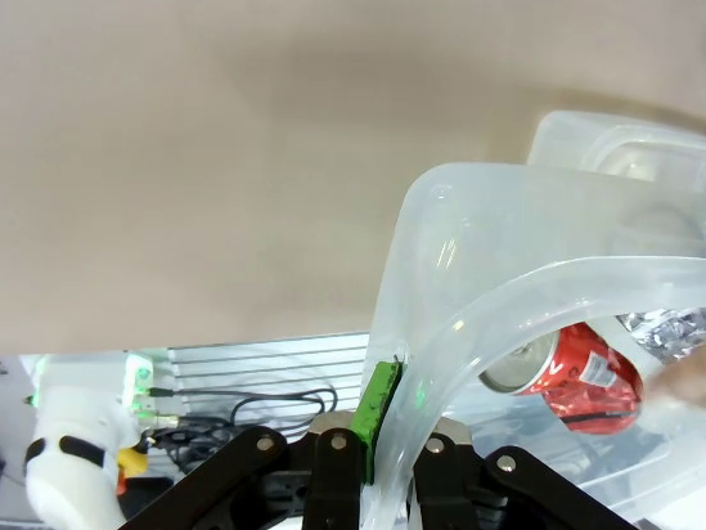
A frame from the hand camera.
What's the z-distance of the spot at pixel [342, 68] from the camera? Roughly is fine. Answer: Approximately 0.31 metres.
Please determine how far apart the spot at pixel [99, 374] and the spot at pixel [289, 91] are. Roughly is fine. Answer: Approximately 0.43 metres.
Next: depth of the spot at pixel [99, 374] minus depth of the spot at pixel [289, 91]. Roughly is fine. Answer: Approximately 0.20 metres.
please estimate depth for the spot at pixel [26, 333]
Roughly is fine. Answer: Approximately 0.38 metres.
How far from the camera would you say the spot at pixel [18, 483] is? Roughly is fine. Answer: Approximately 1.89 metres.
